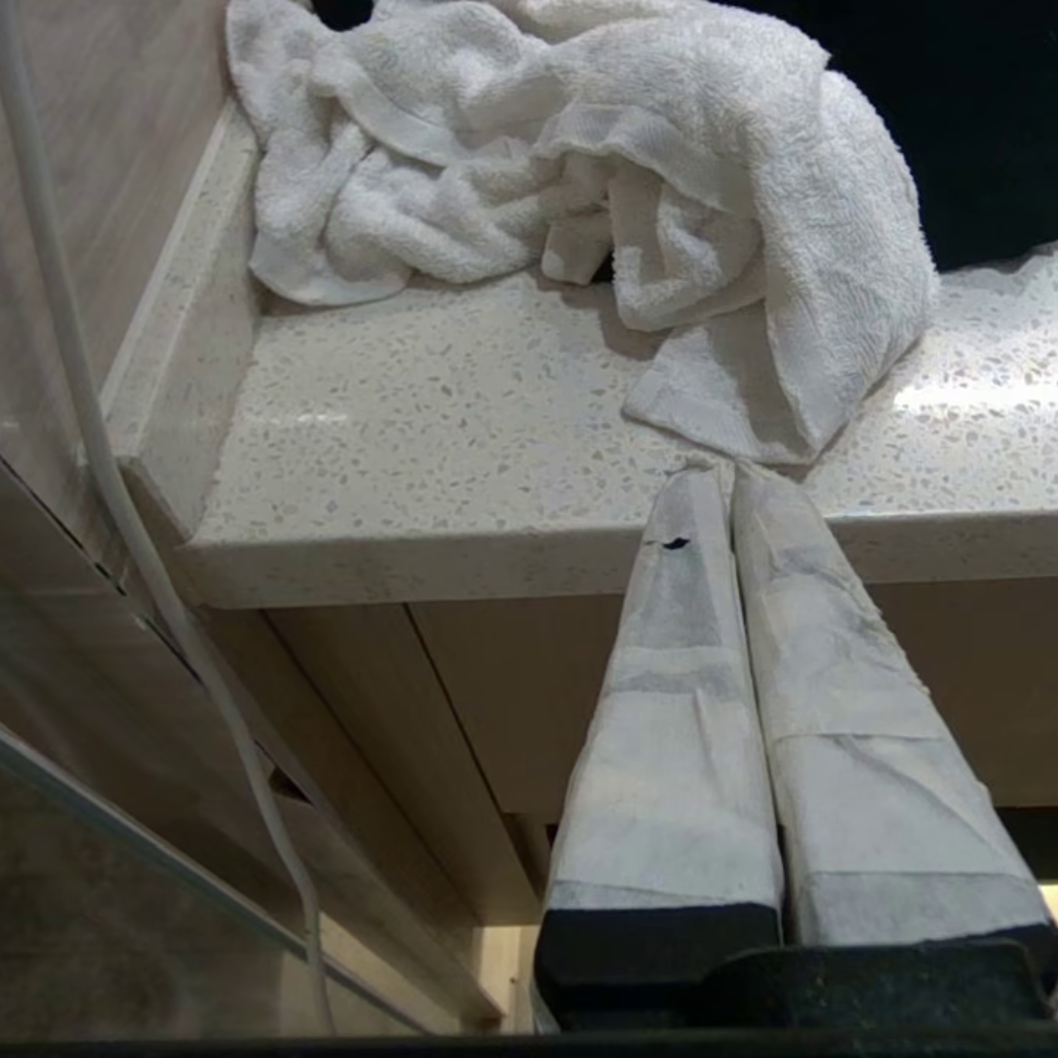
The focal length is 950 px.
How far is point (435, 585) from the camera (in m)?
0.330
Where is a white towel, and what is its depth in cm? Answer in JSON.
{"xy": [513, 134], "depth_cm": 37.5}
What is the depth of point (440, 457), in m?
0.326
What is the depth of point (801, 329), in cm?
30.3
